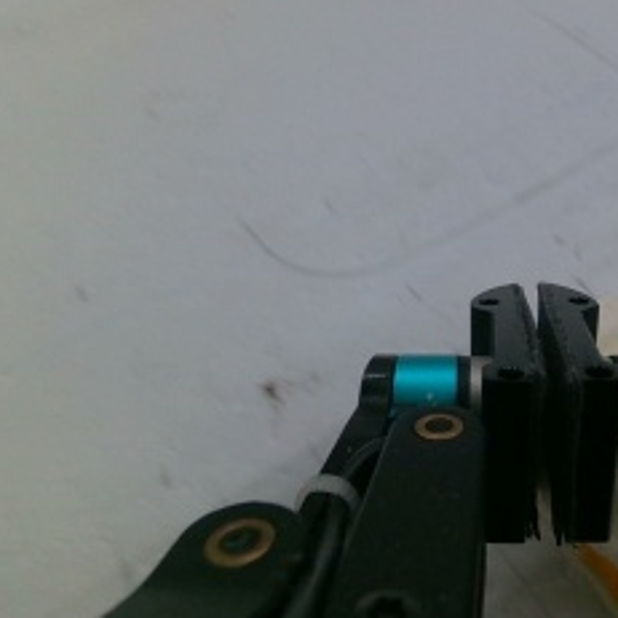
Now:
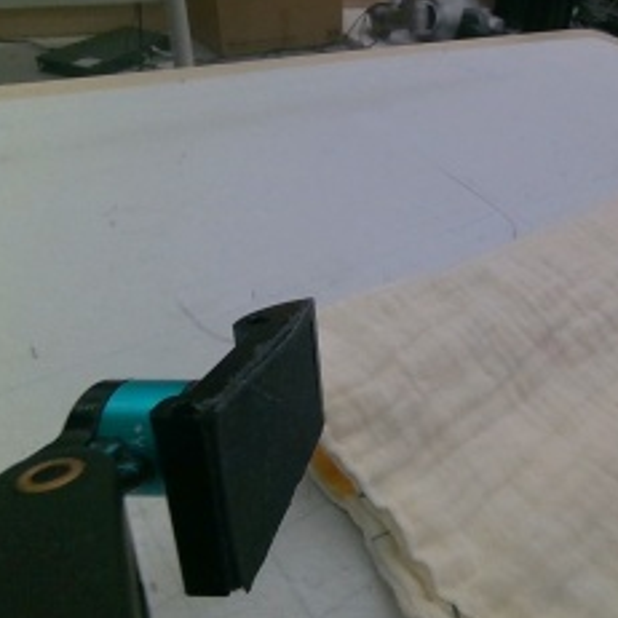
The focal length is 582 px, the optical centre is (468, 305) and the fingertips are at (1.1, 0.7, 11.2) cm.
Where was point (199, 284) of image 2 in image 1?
[262, 195]
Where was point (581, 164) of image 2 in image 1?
out of view
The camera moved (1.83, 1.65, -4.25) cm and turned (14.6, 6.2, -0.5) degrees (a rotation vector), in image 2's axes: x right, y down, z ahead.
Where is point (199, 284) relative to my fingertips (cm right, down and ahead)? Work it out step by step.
In image 1: (262, 195)
Lens distortion: small
With the camera's turn undone = (262, 195) rotated by (-14.6, -6.2, 0.5) degrees = (192, 341)
Parallax in y = 341 − 284 = 57 px
Pixels from centre = 341 − 305 = 36 px
Depth = (focal length × move down − pixels from centre × move ahead) ÷ parallax = (582 × 1.65 − 36 × (-4.25)) ÷ 57 = (960.3 − (-153)) ÷ 57 = 1113.3 ÷ 57 = 19.5 cm
Right of the camera = (x − centre x) × depth ÷ focal length = (199 − 468) × 19.5 ÷ 582 = -9.0 cm
Down from the camera = (y − centre y) × depth ÷ focal length = (284 − 305) × 19.5 ÷ 582 = -0.7 cm
Offset = (right, down, depth) − fingertips = (-9.0, -0.7, 19.5) − (1.1, 0.7, 11.2) = (-10.1, -1.4, 8.3) cm
Between the fingers? no
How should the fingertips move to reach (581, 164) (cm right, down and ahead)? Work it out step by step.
In image 1: out of view, so can't triangulate
Estimated depth ≈ 32.9 cm
Right of the camera = (x − centre x) × depth ÷ focal length = (581 − 468) × 32.9 ÷ 582 = 6.4 cm
Down from the camera = (y − centre y) × depth ÷ focal length = (164 − 305) × 32.9 ÷ 582 = -8.0 cm
Offset = (right, down, depth) − fingertips = (6.4, -8.0, 32.9) − (1.1, 0.7, 11.2) = (5.3, -8.7, 21.7) cm
Between the fingers? no
